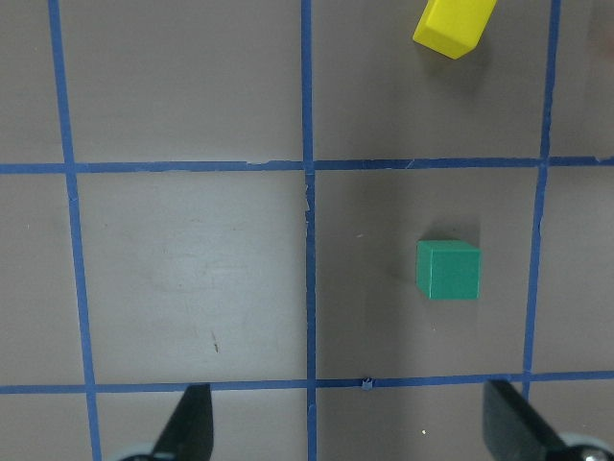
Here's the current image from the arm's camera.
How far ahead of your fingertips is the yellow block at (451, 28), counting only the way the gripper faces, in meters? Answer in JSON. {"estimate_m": 0.245}
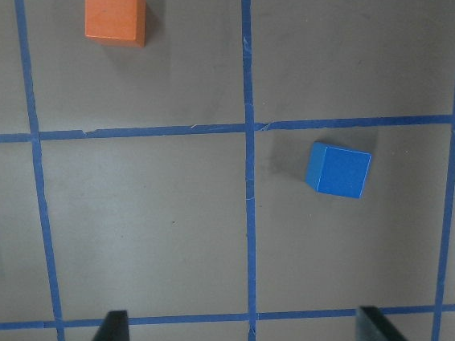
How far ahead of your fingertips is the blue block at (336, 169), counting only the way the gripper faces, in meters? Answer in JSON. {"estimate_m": 0.230}
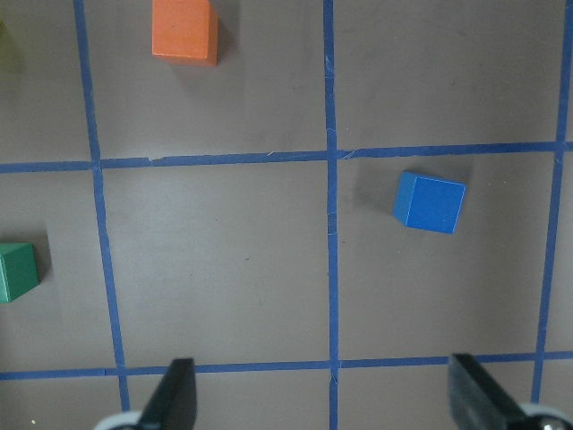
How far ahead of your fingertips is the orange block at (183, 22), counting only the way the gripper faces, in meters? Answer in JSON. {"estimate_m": 0.220}
